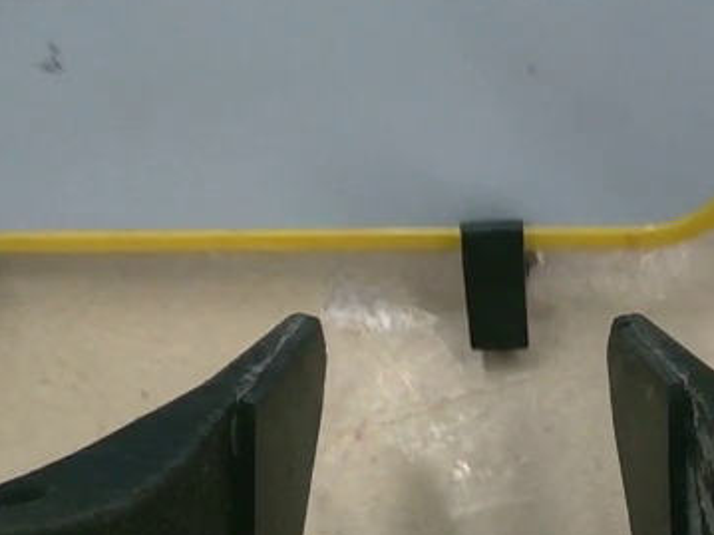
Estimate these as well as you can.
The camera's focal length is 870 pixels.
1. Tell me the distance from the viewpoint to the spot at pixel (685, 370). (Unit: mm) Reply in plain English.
Estimated at 109 mm.
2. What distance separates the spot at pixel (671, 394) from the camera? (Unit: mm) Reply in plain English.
About 100 mm from the camera.
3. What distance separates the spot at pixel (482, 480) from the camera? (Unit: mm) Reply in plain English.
The camera is 186 mm from the spot at pixel (482, 480).
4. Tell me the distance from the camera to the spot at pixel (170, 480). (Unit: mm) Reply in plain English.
About 82 mm from the camera.
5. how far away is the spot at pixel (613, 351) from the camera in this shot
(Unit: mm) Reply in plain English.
It's 139 mm away.
